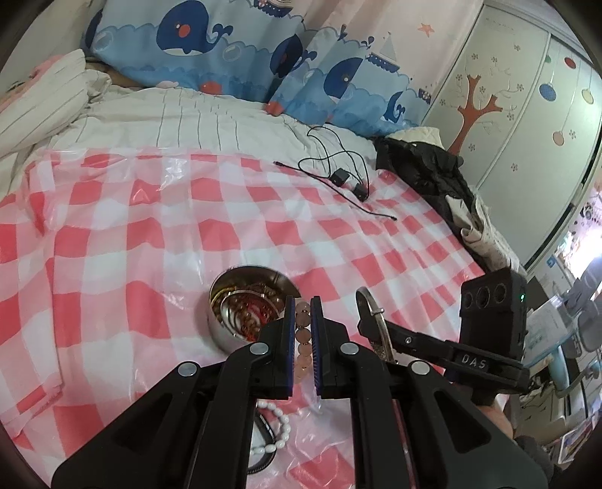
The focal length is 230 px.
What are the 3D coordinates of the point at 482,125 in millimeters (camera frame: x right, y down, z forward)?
(1201, -783, 1010)

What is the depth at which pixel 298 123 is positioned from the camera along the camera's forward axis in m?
0.795

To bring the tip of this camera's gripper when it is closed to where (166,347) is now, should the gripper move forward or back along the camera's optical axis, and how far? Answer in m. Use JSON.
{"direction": "forward", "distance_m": 0.050}

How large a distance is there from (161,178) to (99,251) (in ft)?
0.617

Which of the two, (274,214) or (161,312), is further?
(274,214)

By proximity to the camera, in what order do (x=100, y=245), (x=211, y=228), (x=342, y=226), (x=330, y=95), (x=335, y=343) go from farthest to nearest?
(x=330, y=95), (x=342, y=226), (x=211, y=228), (x=100, y=245), (x=335, y=343)

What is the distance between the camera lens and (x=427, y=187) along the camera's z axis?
0.700 meters

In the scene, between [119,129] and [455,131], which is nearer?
[119,129]

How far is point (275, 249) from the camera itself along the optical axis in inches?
13.31

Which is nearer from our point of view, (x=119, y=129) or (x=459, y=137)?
(x=119, y=129)

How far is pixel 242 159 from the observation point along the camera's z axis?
469 millimetres

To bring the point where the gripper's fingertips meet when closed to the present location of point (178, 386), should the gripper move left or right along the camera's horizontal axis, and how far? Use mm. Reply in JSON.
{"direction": "left", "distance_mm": 37}

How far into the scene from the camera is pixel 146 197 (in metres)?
0.300

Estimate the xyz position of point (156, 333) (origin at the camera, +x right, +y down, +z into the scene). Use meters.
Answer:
(-0.140, 0.086, 0.184)

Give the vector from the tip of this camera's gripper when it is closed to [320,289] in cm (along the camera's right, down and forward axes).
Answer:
(2.8, 2.6, 17.9)

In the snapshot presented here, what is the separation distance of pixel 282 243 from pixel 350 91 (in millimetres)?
906

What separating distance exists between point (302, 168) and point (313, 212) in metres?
0.229

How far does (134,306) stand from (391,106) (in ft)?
4.306

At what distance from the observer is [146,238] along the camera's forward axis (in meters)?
0.235

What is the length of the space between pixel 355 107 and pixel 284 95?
362 mm

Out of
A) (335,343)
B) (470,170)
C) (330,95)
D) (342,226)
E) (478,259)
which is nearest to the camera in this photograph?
(335,343)

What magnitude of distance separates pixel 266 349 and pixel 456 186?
3.175 ft

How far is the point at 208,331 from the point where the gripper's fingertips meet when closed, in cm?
14.2

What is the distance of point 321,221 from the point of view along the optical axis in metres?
0.438

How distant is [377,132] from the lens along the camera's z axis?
3.343ft

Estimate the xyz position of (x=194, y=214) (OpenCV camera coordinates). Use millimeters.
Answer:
(-155, -46, 316)

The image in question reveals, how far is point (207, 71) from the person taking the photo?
64.7 centimetres
